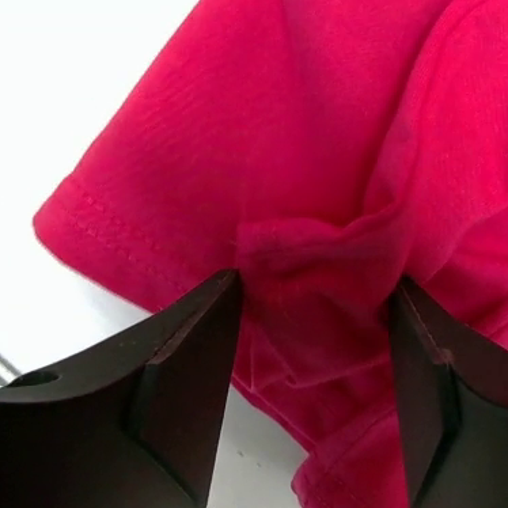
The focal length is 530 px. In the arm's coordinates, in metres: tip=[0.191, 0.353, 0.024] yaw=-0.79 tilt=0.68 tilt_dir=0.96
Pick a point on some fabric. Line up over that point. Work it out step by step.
Fabric: pixel (492, 99)
Going straight down, the gripper lands at: (312, 290)
Error right in the image ~ 0.045 m
Error up in the image ~ 0.053 m
Image right, in the arm's axes = (cos(yaw), sin(yaw)) = (cos(-0.79), sin(-0.79)) = (0.704, -0.710)
Image up, in the arm's axes = (-sin(yaw), cos(yaw)) = (0.710, 0.704)
Move = error right * image right + error up * image up = 0.045 * (0.704, -0.710) + 0.053 * (0.710, 0.704) = (0.069, 0.005) m
Target = tip + move = (0.191, 0.353) + (0.069, 0.005) = (0.260, 0.358) m
Distance to move = sqrt(0.069**2 + 0.005**2) = 0.069 m
Lined up before moving (within 0.02 m)? 0.069 >= 0.02, so no
